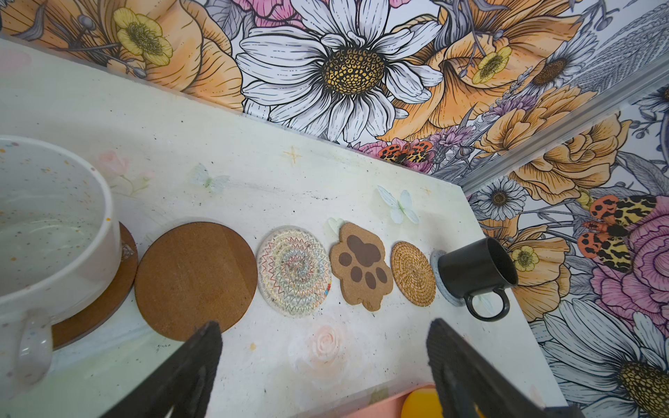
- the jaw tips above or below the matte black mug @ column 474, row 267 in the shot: below
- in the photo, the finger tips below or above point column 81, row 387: above
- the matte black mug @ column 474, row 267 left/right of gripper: right
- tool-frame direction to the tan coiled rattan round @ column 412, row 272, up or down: down
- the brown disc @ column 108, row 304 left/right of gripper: left
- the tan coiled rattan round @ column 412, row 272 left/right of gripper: right
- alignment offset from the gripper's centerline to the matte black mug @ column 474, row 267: 259 mm to the right / 188 mm down
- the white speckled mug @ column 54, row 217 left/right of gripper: left
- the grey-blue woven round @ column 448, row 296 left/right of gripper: right
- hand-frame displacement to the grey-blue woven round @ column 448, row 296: 235 mm to the right / 259 mm down / 254 mm forward
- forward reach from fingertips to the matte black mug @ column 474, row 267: 248 mm
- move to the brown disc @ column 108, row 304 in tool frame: 175 mm to the left / 68 mm down / 76 mm forward
